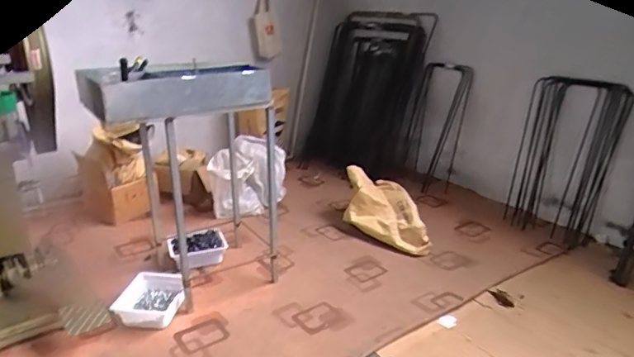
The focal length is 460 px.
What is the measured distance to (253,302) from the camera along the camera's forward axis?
187.2 centimetres

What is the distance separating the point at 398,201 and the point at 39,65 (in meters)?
1.641

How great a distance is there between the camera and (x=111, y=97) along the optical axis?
1.392m

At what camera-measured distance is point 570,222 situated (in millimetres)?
2222

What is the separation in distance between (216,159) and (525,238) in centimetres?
159.8

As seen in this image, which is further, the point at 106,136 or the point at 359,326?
the point at 106,136

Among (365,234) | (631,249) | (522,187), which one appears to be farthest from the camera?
(522,187)

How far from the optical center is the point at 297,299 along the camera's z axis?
190.6 cm

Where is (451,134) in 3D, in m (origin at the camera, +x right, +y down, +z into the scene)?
(0.773, -0.255, 2.653)

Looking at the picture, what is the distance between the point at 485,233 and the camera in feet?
7.705

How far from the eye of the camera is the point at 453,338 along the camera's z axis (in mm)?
1633

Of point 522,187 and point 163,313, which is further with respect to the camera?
point 522,187

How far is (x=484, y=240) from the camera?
231.6cm

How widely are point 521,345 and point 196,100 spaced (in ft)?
4.589

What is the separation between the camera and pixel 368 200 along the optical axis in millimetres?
2383

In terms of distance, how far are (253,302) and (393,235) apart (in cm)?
77.9

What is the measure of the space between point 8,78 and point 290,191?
1.711 m

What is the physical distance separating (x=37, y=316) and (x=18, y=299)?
12.4 centimetres

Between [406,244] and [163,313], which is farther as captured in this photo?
[406,244]

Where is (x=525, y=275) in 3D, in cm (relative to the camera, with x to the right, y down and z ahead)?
(91.0, 42.4, 201.0)

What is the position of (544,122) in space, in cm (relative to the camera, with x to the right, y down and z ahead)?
(113.4, -27.8, 229.5)

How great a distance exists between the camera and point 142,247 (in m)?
2.277

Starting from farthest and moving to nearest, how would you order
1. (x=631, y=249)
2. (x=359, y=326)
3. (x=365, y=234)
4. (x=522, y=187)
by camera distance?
1. (x=522, y=187)
2. (x=365, y=234)
3. (x=631, y=249)
4. (x=359, y=326)
